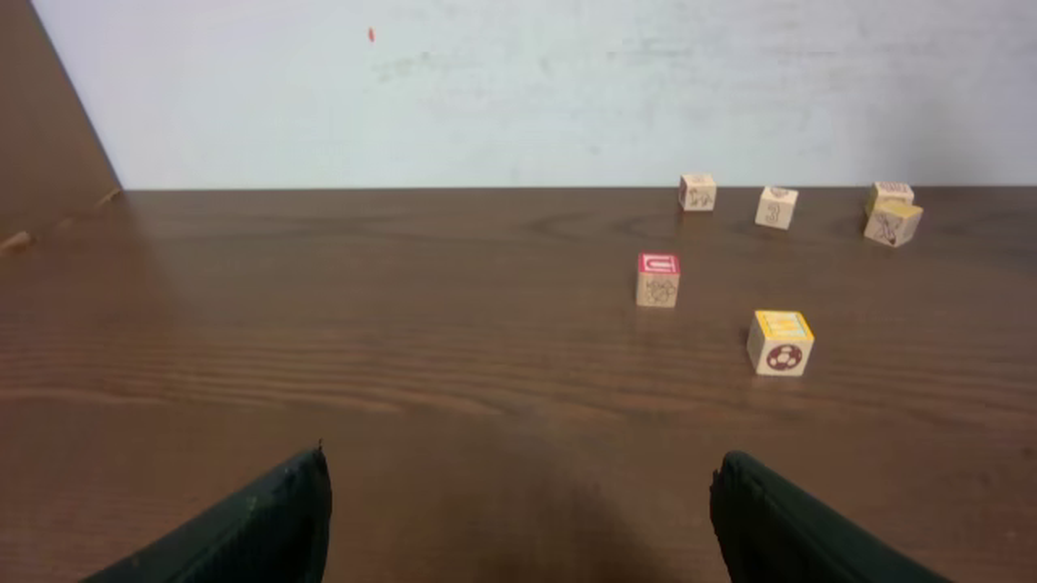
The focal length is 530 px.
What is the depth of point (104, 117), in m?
0.596
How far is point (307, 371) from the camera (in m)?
0.359
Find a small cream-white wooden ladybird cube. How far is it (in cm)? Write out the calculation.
Pixel: (775, 209)
Endpoints: (772, 225), (780, 187)
Size in pixels = sqrt((780 - 772)^2 + (225 - 187)^2) = 39 px
Real size: about 3.6 cm
Distance = focal length * real size / size in pixels = 530 * 3.6 / 39 = 48.9 cm
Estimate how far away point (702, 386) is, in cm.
33.4
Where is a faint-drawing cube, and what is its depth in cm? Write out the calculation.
Pixel: (895, 217)
Endpoints: (886, 244), (899, 202)
Size in pixels = sqrt((899 - 886)^2 + (244 - 202)^2) = 44 px
Real size: about 3.7 cm
Distance = focal length * real size / size in pixels = 530 * 3.7 / 44 = 44.6 cm
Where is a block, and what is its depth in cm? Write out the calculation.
Pixel: (780, 345)
Endpoints: (779, 374), (782, 311)
Size in pixels = sqrt((782 - 779)^2 + (374 - 311)^2) = 63 px
Real size: about 4.0 cm
Distance = focal length * real size / size in pixels = 530 * 4.0 / 63 = 33.7 cm
